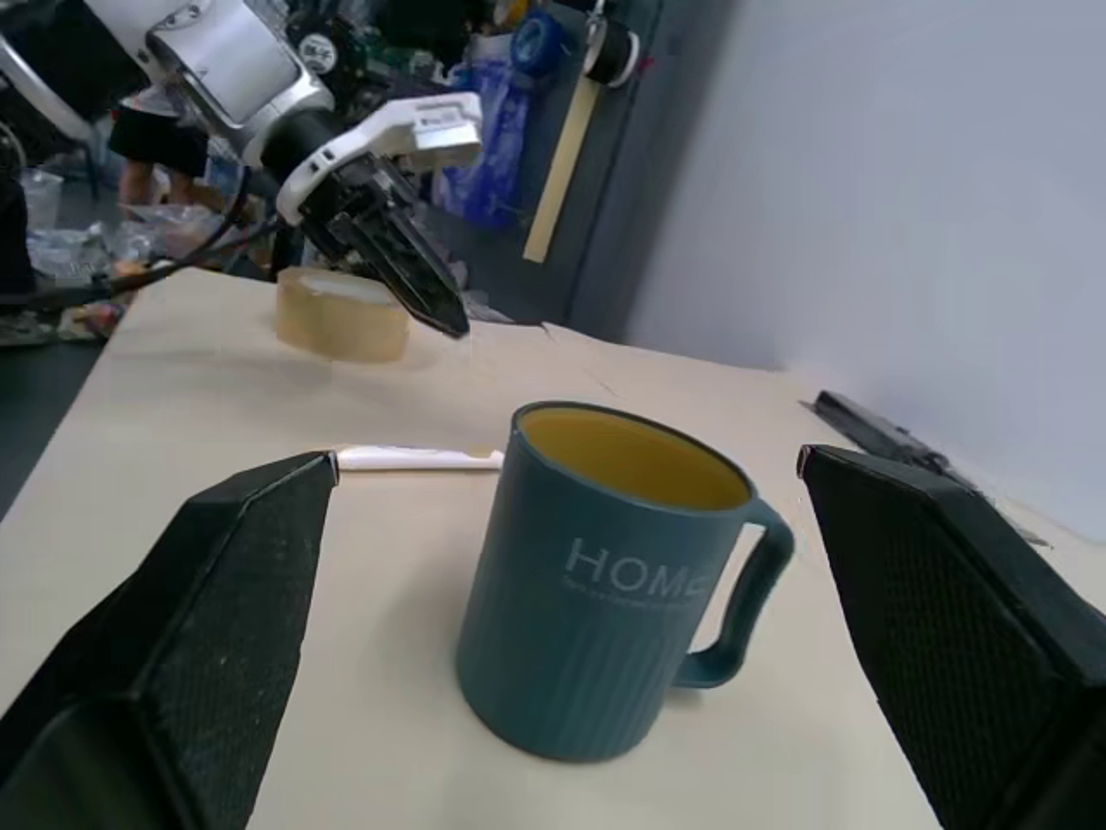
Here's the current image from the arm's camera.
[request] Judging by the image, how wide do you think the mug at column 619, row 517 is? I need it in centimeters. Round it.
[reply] 9 cm
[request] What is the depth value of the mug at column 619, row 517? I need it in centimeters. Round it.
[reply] 18 cm
